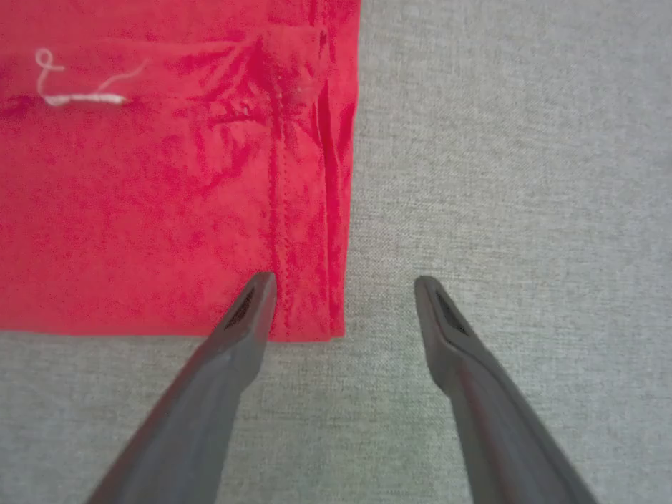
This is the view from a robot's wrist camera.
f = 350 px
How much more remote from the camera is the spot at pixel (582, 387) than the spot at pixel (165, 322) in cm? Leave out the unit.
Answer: 2.0
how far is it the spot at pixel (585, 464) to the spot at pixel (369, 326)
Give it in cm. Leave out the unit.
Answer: 9.7
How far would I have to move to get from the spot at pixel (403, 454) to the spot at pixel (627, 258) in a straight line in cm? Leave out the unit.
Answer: 11.3
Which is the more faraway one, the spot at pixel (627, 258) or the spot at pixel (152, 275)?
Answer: spot at pixel (627, 258)
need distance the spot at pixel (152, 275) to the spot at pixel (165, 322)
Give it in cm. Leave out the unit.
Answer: 1.5
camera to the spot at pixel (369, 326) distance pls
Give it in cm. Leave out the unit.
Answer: 11.8
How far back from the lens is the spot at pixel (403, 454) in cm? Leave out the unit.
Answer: 11.7
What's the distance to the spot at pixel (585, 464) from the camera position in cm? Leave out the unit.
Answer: 12.8
